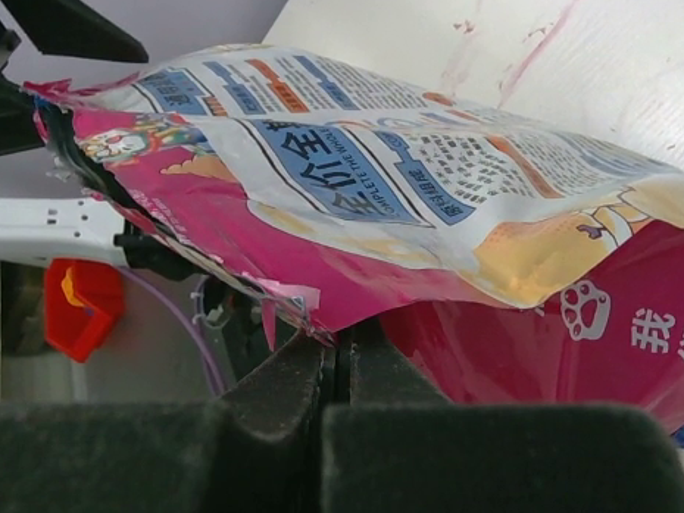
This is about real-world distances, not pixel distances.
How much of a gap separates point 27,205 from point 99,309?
1.146 feet

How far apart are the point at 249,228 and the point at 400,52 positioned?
48.0 centimetres

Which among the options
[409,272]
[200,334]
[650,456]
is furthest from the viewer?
[200,334]

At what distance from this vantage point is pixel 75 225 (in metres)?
0.58

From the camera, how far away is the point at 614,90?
1.251 feet

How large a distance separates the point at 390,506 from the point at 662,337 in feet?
0.66

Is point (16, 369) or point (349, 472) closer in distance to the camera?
point (349, 472)

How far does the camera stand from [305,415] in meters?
0.07

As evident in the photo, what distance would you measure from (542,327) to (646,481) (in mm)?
142

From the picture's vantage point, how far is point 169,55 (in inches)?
31.38

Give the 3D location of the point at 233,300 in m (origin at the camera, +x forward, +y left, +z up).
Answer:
(0.694, 0.128, -0.051)

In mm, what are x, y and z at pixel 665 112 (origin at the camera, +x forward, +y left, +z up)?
(352, -207, 92)

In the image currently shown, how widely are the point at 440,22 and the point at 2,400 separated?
7.202 feet

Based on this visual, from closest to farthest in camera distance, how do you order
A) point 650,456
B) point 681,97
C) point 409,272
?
point 650,456 → point 409,272 → point 681,97

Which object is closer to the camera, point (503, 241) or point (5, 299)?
point (503, 241)

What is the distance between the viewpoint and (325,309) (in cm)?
11.3

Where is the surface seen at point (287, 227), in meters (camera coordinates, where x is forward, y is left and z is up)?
(0.130, 0.012, 0.007)

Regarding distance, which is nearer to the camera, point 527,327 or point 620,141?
point 527,327

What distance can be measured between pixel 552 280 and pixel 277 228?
0.230 ft

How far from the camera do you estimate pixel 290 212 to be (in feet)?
0.45

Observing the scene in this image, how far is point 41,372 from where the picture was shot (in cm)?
225.8

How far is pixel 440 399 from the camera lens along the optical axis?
8.1 centimetres

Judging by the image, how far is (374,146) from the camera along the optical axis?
0.17 m
